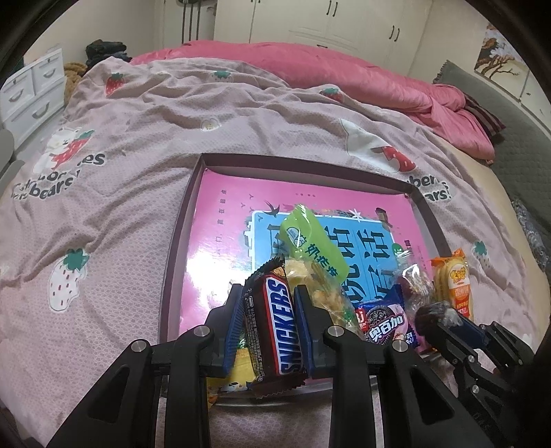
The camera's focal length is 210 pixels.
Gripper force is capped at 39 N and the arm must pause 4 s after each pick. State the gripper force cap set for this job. The gripper force is capped at 39 N.
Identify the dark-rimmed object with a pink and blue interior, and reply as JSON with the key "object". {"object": "open box or tray"}
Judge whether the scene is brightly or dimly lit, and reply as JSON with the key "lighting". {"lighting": "bright"}
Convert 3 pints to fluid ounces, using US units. Three US pints equal 48 US fluid ounces.
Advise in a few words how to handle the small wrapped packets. Grip gently, avoid crushing them.
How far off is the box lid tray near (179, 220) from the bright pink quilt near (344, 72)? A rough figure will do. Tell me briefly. About 671mm, straight-line.
